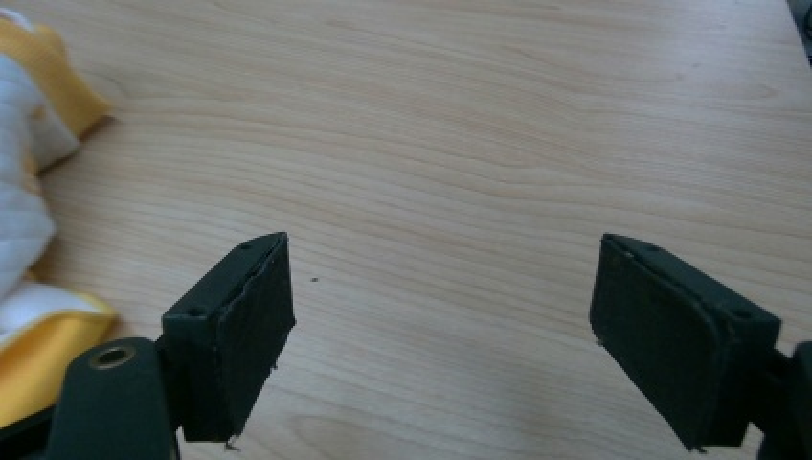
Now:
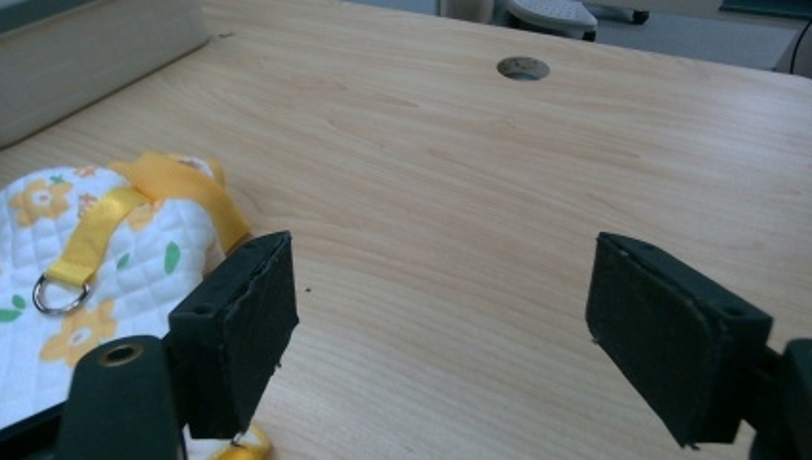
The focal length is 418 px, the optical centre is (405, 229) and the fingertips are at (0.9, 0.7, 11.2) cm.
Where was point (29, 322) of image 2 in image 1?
out of view
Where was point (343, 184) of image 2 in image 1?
[227, 61]
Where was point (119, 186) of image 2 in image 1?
out of view
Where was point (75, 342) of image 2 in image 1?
out of view
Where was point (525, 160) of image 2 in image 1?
[435, 21]
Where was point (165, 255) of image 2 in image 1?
out of view
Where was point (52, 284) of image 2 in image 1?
out of view
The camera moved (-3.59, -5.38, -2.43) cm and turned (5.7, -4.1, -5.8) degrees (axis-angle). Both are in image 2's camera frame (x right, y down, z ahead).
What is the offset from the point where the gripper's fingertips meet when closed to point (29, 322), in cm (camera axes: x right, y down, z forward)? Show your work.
Match in image 1: out of view, so can't triangulate
Estimated depth ≈ 17.6 cm
Right of the camera ≈ -16.0 cm
Down from the camera ≈ 4.0 cm
Offset = (right, down, depth) - fingertips = (-16.0, 4.0, 17.6) - (0.9, 0.7, 11.2) = (-16.9, 3.3, 6.4) cm
Would the fingertips close on that exact spot? no
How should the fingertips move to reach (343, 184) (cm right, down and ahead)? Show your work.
Match in image 1: (227, 61)
Lens distortion: small
Without the rotation = (227, 61) rotated by (-5.7, 4.1, 5.8) degrees = (281, 97)
Disparity in y = 97 - 184 = -87 px
Pixels from centre = 97 - 229 = -132 px
Depth = (focal length * move down - pixels from centre * move ahead) / disparity = (418 * (-5.38) - (-132) * (-2.43)) / (-87) = (-2248.84 - 320.76) / (-87) = -2569.6 / (-87) = 29.5 cm
Right of the camera = (x - centre x) * depth / focal length = (343 - 405) * 29.5 / 418 = -4.4 cm
Down from the camera = (y - centre y) * depth / focal length = (184 - 229) * 29.5 / 418 = -3.2 cm
Offset = (right, down, depth) - fingertips = (-4.4, -3.2, 29.5) - (0.9, 0.7, 11.2) = (-5.3, -3.9, 18.3) cm
Would the fingertips close on that exact spot? no
